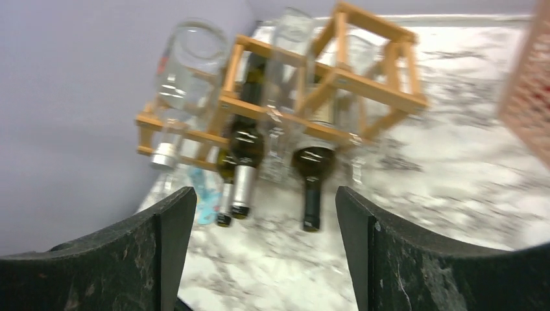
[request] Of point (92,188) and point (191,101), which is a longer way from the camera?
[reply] Point (92,188)
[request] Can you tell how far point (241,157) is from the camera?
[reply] About 0.400 meters
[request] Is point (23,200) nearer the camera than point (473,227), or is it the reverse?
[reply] Point (473,227)
